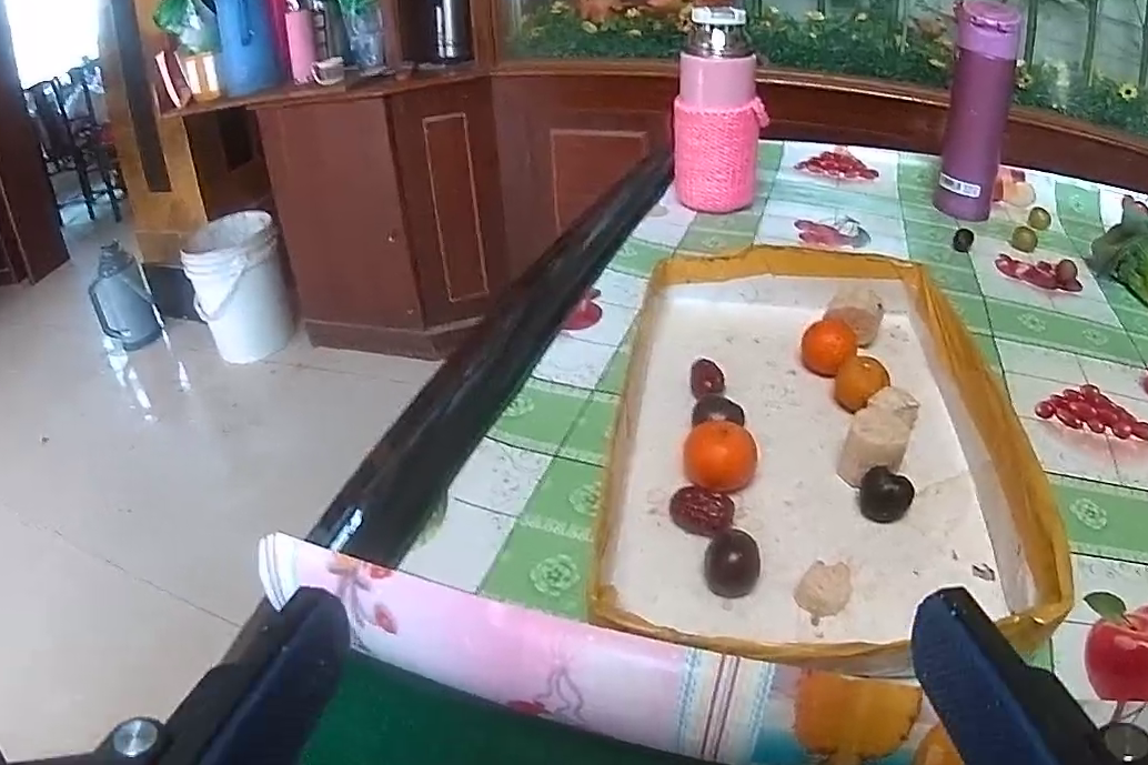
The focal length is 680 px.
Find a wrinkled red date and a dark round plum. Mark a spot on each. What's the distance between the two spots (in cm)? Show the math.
Wrinkled red date: pixel (696, 510), depth ≈ 29.7 cm
Dark round plum: pixel (734, 560), depth ≈ 26.8 cm
Difference in the image plane ≈ 2.0 cm
Depth difference = 29.7 − 26.8 = 2.9 cm
Distance = √(difference in the image plane² + depth difference²) = √(2.0² + 2.9²) = 3.5 cm
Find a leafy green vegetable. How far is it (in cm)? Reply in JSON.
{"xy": [1140, 253], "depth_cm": 48.4}
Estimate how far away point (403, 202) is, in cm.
149.1
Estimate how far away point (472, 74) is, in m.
1.394
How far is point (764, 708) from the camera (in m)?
0.158
